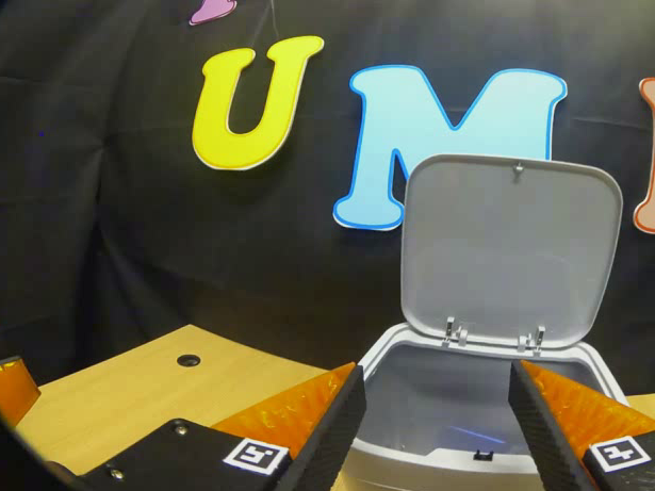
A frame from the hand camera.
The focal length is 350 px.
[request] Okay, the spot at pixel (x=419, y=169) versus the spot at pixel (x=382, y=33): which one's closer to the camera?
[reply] The spot at pixel (x=419, y=169)
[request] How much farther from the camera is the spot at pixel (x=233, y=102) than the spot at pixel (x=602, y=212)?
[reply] 42.1 centimetres
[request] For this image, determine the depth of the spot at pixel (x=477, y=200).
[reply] 25.4 centimetres
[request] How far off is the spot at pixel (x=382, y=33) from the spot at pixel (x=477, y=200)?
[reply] 44.4 centimetres
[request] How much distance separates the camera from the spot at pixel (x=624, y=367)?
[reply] 40.5 centimetres
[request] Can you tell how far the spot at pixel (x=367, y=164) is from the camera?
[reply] 50.5 centimetres
